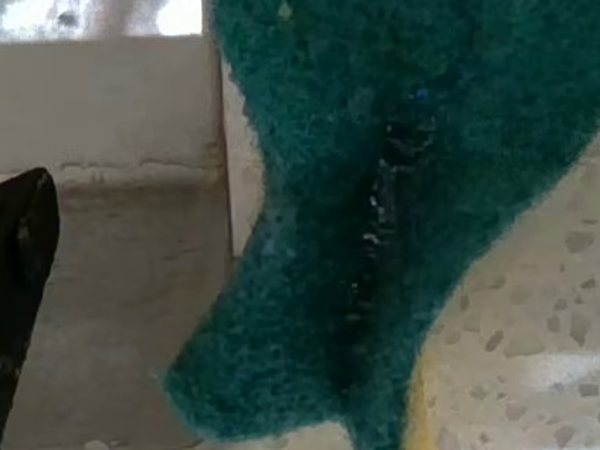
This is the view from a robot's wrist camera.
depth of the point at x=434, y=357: 13.5 cm
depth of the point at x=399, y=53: 10.5 cm
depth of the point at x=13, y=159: 34.4 cm
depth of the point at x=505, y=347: 13.4 cm
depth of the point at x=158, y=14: 33.3 cm
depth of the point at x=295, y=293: 11.1 cm
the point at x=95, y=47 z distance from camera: 33.6 cm
